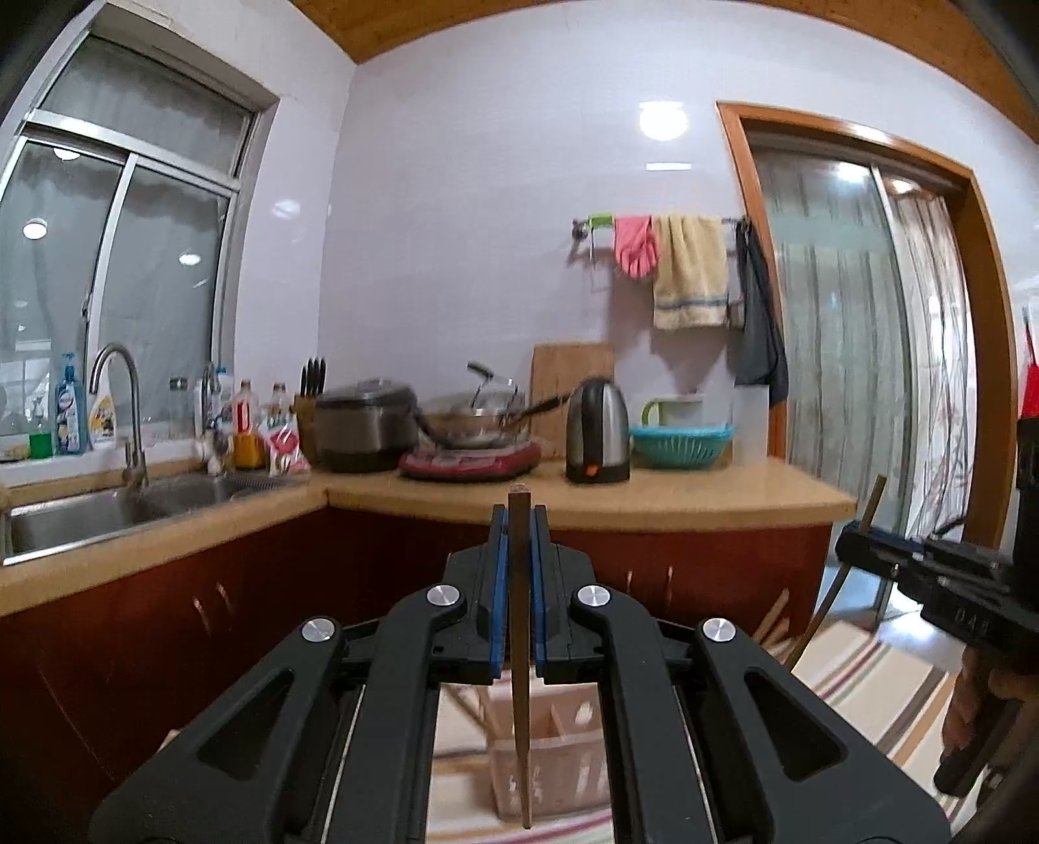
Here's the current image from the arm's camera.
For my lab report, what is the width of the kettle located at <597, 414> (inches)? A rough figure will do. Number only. 5
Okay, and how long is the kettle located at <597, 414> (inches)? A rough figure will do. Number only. 9
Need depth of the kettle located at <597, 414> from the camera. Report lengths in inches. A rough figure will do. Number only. 32
